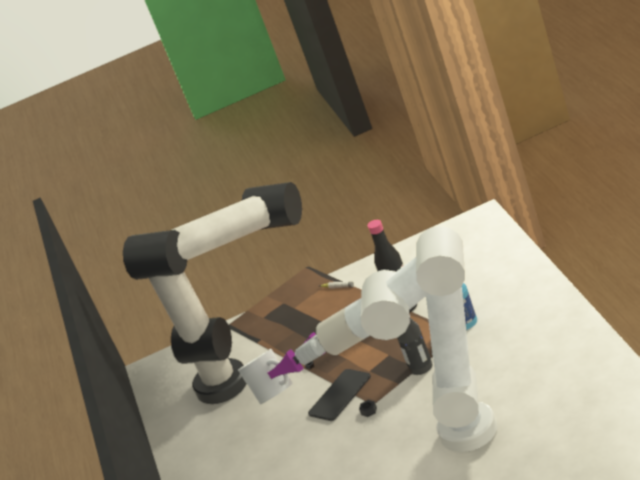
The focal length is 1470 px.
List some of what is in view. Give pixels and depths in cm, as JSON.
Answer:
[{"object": "mug", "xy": [262, 379], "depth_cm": 279.2}, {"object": "phone", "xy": [339, 395], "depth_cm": 309.3}]

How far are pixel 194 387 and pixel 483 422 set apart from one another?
72.2 cm

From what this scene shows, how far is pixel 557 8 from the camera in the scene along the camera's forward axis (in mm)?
6362

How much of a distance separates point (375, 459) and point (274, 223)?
22.75 inches

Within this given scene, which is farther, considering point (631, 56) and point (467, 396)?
point (631, 56)

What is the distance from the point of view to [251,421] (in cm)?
313.4

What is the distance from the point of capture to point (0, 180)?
6764mm

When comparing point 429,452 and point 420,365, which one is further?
point 420,365

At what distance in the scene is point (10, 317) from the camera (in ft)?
18.646

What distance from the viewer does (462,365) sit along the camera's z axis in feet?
9.033

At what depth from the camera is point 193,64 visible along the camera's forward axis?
6.494 meters

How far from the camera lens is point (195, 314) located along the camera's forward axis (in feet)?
10.262

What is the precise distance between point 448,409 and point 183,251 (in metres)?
0.663

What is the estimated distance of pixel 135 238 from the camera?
3.050m

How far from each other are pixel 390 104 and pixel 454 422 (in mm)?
3447

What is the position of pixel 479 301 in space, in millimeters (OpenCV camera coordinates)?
(350, 135, 3225)

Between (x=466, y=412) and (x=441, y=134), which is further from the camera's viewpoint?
(x=441, y=134)

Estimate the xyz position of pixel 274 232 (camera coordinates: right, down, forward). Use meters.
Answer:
(-0.172, -0.028, 5.565)
